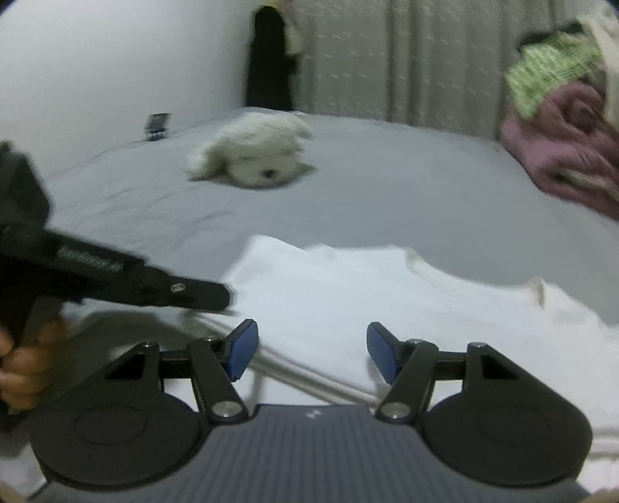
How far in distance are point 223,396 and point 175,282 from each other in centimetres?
10.7

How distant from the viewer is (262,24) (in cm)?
173.3

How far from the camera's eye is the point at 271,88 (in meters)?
2.04

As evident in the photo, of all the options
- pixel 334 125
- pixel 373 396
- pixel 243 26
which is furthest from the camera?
pixel 243 26

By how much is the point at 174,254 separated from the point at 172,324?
0.338 feet

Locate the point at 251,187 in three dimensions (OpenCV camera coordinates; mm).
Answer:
(-96, -109, 438)

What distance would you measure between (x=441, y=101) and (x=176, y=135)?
5.742ft

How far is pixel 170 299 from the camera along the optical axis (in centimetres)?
15.0

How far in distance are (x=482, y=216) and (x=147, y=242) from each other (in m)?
0.43

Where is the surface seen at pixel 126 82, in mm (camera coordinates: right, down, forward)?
(-1145, -1077, 1251)

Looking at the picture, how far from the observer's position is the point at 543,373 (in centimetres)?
13.8

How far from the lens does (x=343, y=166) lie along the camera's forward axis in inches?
20.88

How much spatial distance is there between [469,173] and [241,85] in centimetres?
211.7

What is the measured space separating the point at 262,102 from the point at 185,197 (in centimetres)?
204.9

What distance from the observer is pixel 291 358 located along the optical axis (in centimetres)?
15.7

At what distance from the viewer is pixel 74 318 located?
0.619ft

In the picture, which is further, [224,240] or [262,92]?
[262,92]

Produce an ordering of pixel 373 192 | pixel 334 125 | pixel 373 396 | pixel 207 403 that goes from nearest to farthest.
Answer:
pixel 207 403
pixel 373 396
pixel 373 192
pixel 334 125

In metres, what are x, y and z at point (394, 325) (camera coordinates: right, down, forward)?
(0.056, 0.047, 0.189)

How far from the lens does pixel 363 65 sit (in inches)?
70.86

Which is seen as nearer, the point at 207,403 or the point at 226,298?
the point at 207,403

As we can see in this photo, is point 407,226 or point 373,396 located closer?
point 373,396

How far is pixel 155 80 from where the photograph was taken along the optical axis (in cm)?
140.9
